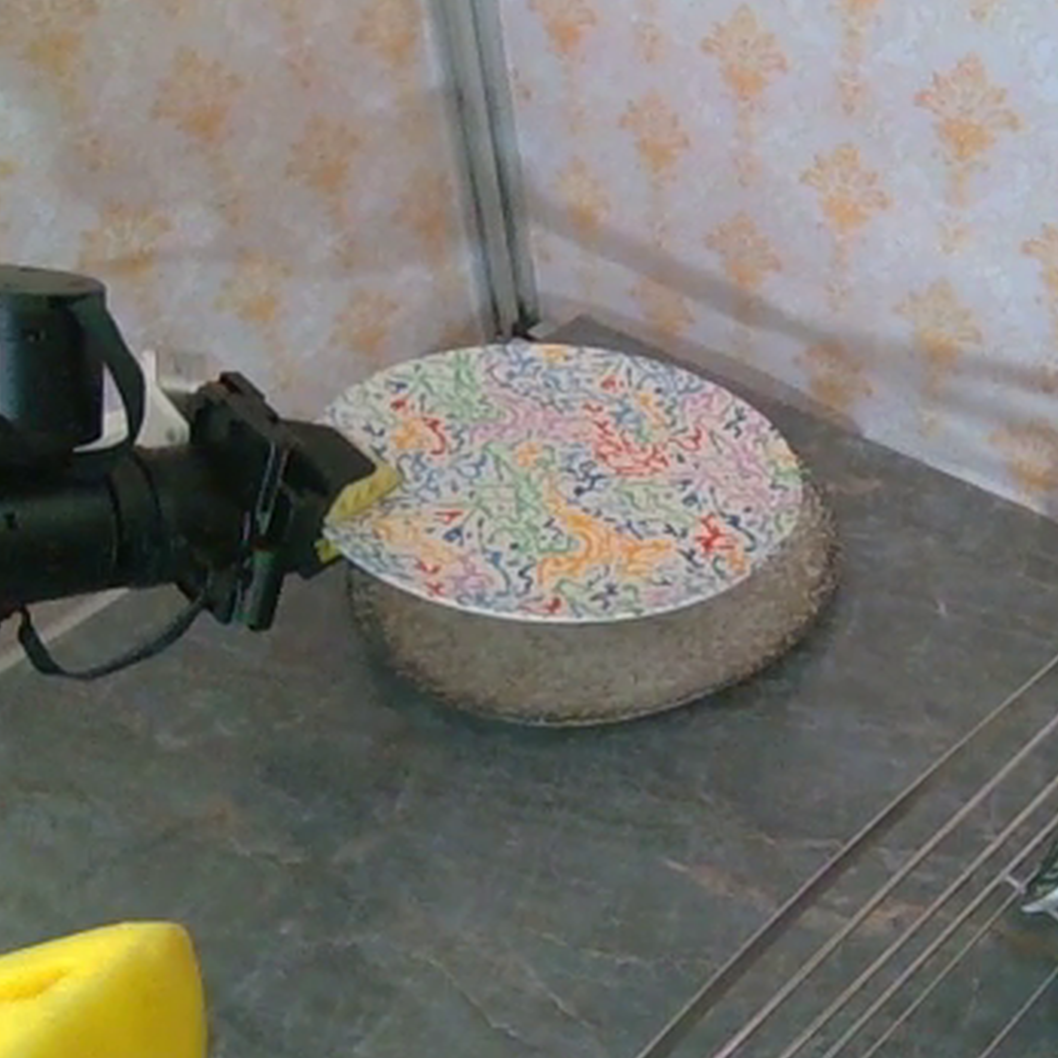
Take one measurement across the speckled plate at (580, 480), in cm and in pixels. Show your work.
Real span ≈ 20.5 cm
Edge pixels: (400, 481), (803, 481)
Apparent span = 803 - 400 = 403 px
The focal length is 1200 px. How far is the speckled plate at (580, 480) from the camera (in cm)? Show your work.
Distance = focal length × real span / apparent span = 1200 × 20.5 / 403 = 61.0 cm
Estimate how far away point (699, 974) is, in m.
0.495
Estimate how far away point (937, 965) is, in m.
0.493
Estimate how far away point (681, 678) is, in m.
0.587
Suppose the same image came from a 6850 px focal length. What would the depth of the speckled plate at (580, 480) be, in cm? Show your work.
Distance = focal length × real span / apparent span = 6850 × 20.5 / 403 = 348.4 cm
